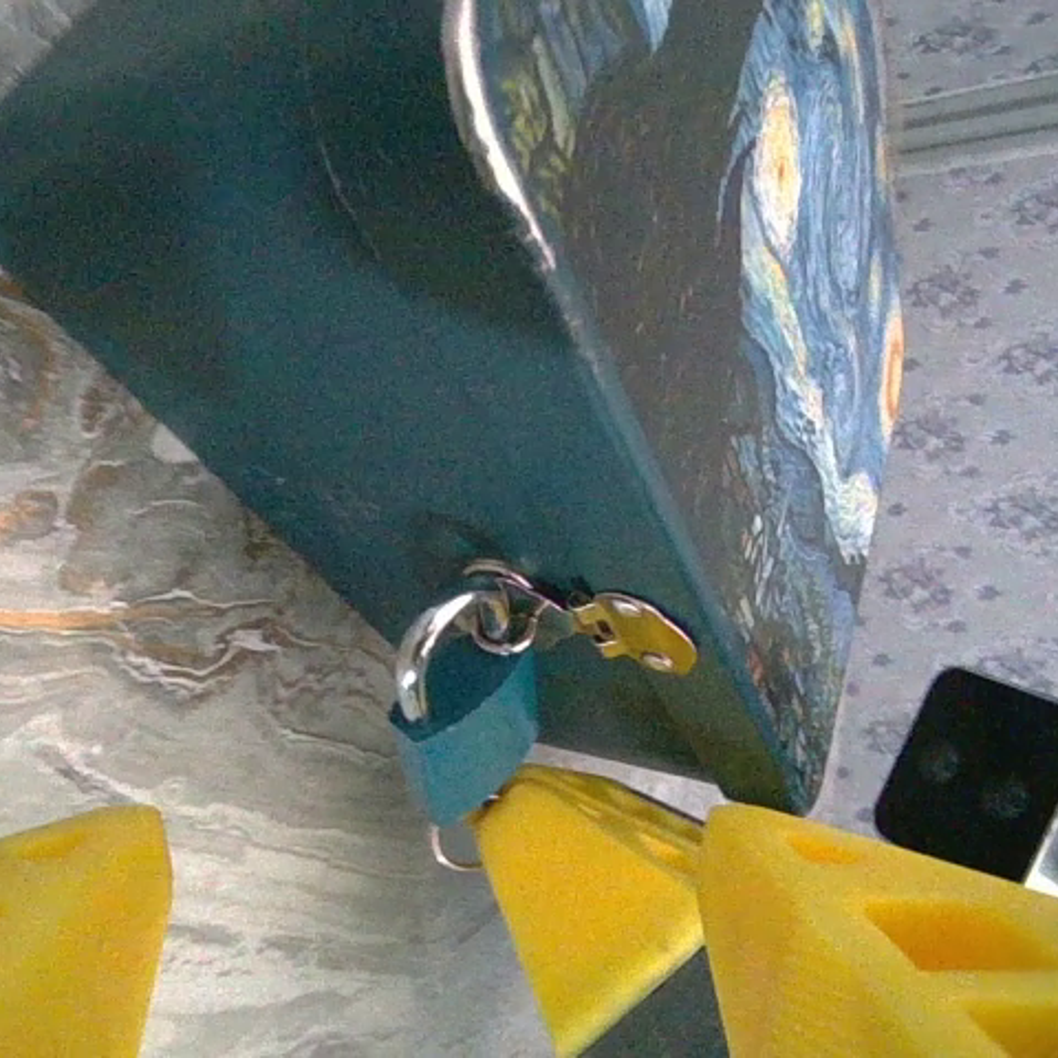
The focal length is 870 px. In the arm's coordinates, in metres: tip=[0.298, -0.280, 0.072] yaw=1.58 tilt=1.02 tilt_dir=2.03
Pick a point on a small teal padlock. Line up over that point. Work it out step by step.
Small teal padlock: pixel (466, 717)
Going straight down, the gripper lands at: (107, 757)
Error right in the picture ~ 0.027 m
Error up in the picture ~ 0.007 m
Picture right, in the arm's axes = (cos(yaw), sin(yaw)) = (cos(1.58), sin(1.58)) = (-0.009, 1.000)
Picture up, in the arm's axes = (-sin(yaw), cos(yaw)) = (-1.000, -0.009)
Move = error right * picture right + error up * picture up = 0.027 * (-0.009, 1.000) + 0.007 * (-1.000, -0.009) = (-0.007, 0.027) m
New position = tip + move = (0.298, -0.280) + (-0.007, 0.027) = (0.291, -0.253) m
Distance to move = sqrt((-0.007)**2 + 0.027**2) = 0.028 m
Already lined up (within 0.02 m)? 0.028 >= 0.02, so no
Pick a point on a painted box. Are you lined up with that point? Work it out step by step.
Painted box: pixel (366, 331)
Going straight down, the gripper lands at: (107, 757)
Error right in the picture ~ -0.006 m, after correcting for the viewing angle (in raw pixels, the point is right of the landing spot)
Error up in the picture ~ 0.055 m
Picture right, in the arm's axes = (cos(yaw), sin(yaw)) = (cos(1.58), sin(1.58)) = (-0.009, 1.000)
Picture up, in the arm's axes = (-sin(yaw), cos(yaw)) = (-1.000, -0.009)
Move = error right * picture right + error up * picture up = -0.006 * (-0.009, 1.000) + 0.055 * (-1.000, -0.009) = (-0.055, -0.006) m
New position = tip + move = (0.298, -0.280) + (-0.055, -0.006) = (0.243, -0.286) m
Distance to move = sqrt((-0.055)**2 + (-0.006)**2) = 0.055 m
Lined up (within 0.02 m)? 0.055 >= 0.02, so no
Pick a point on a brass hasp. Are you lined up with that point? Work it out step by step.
Brass hasp: pixel (631, 633)
Going straight down, the gripper lands at: (107, 757)
Error right in the picture ~ 0.035 m
Error up in the picture ~ 0.020 m
Picture right, in the arm's axes = (cos(yaw), sin(yaw)) = (cos(1.58), sin(1.58)) = (-0.009, 1.000)
Picture up, in the arm's axes = (-sin(yaw), cos(yaw)) = (-1.000, -0.009)
Move = error right * picture right + error up * picture up = 0.035 * (-0.009, 1.000) + 0.020 * (-1.000, -0.009) = (-0.020, 0.035) m
New position = tip + move = (0.298, -0.280) + (-0.020, 0.035) = (0.278, -0.245) m
Distance to move = sqrt((-0.020)**2 + 0.035**2) = 0.040 m
Lined up (within 0.02 m)? 0.040 >= 0.02, so no
